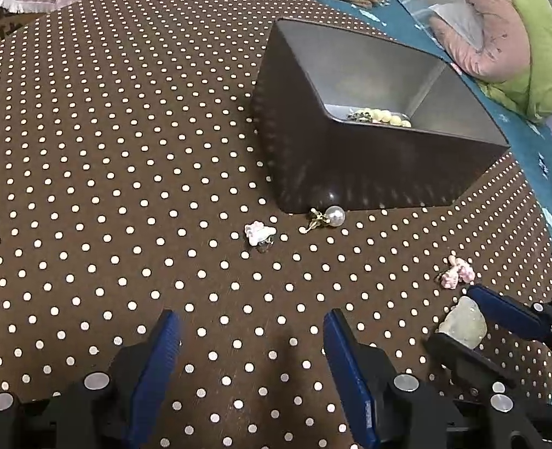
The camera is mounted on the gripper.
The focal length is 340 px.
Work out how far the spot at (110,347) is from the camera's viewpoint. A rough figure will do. 12 centimeters
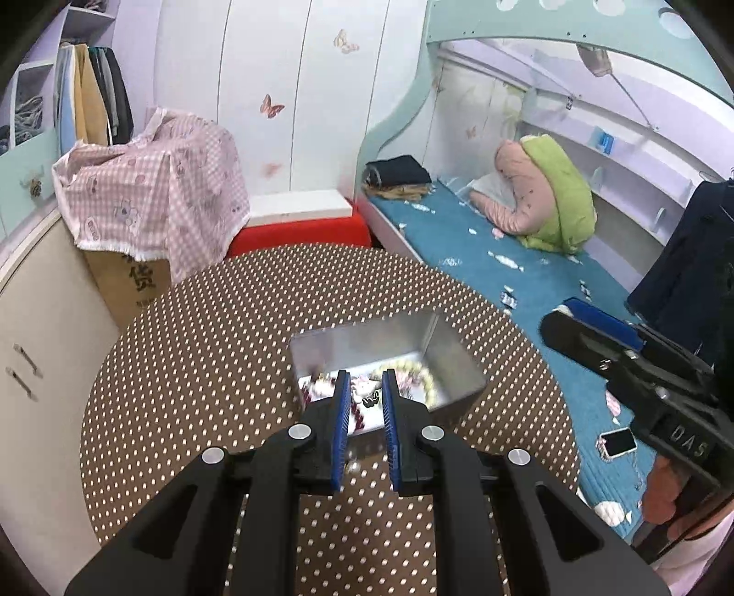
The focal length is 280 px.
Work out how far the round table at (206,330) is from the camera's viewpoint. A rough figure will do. 30 centimeters
